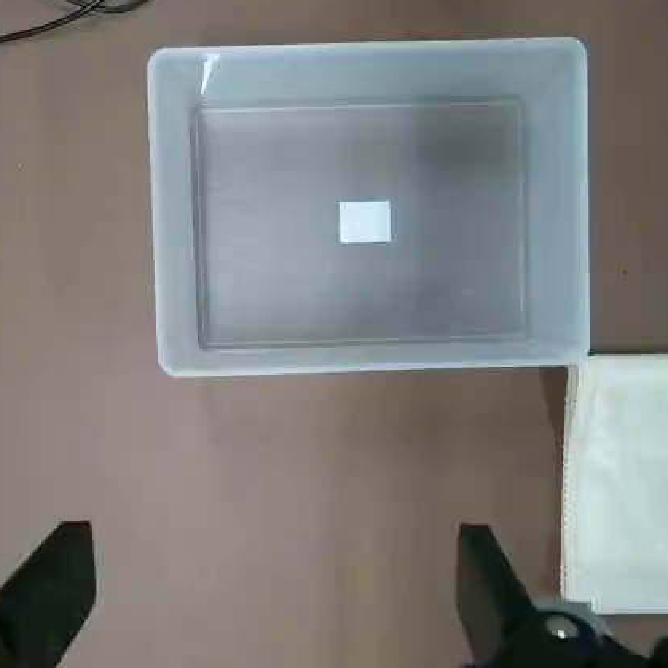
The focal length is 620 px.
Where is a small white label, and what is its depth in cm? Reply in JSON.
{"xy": [364, 223], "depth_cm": 55.9}
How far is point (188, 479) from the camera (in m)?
0.568
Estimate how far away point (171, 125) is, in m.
0.492
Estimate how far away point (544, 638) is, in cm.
9.3
